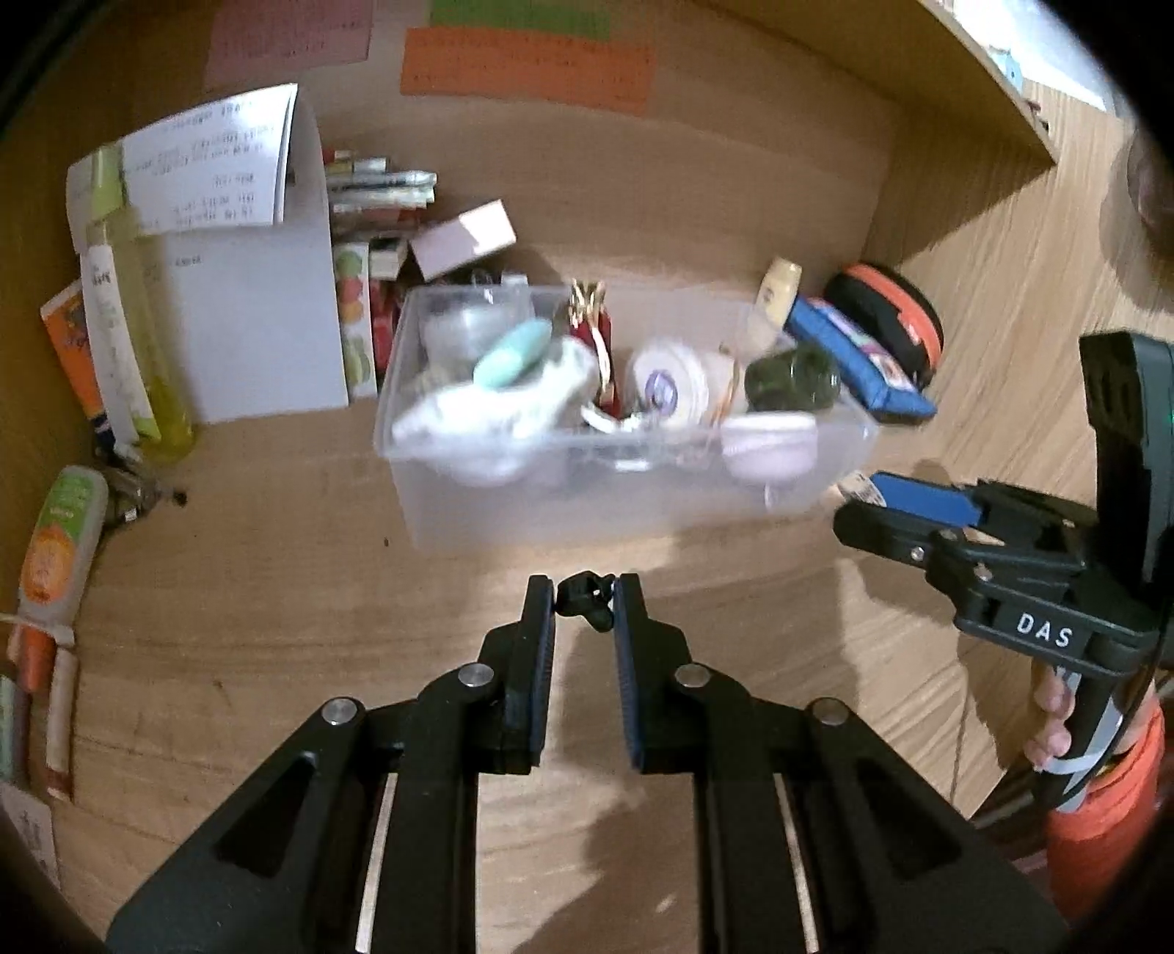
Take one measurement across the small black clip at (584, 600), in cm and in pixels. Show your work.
Real span ≈ 1.3 cm
Edge pixels: (584, 619), (586, 571)
Span in pixels = sqrt((586 - 584)^2 + (619 - 571)^2) = 48 px
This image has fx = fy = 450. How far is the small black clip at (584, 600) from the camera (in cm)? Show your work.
Distance = focal length * real span / span in pixels = 450 * 1.3 / 48 = 12.2 cm
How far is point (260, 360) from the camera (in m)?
0.233
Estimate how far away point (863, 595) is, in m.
0.227
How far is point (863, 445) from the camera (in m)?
0.223
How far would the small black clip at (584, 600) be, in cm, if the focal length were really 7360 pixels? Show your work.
Distance = focal length * real span / span in pixels = 7360 * 1.3 / 48 = 199.3 cm
